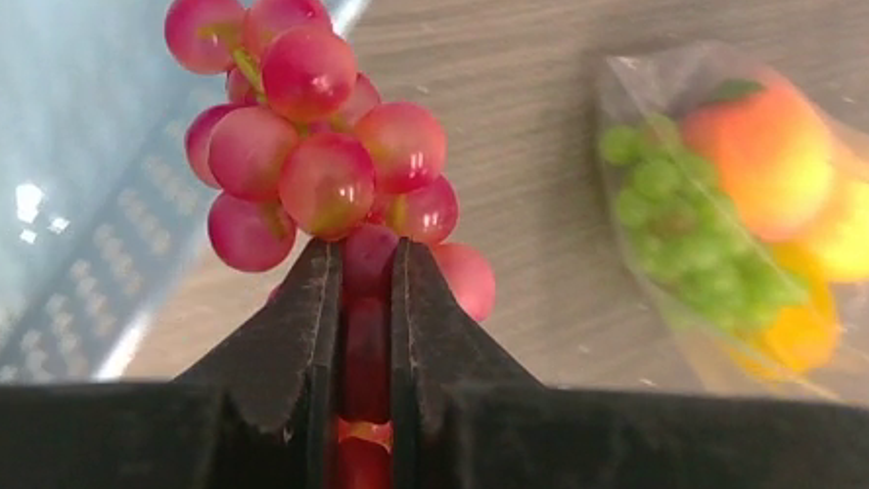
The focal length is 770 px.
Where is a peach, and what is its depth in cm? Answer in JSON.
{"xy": [768, 143], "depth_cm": 34.7}
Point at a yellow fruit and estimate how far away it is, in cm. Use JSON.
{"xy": [864, 233], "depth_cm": 37.7}
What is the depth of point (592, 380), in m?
0.43
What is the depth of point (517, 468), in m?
0.03
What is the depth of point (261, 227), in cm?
14.2
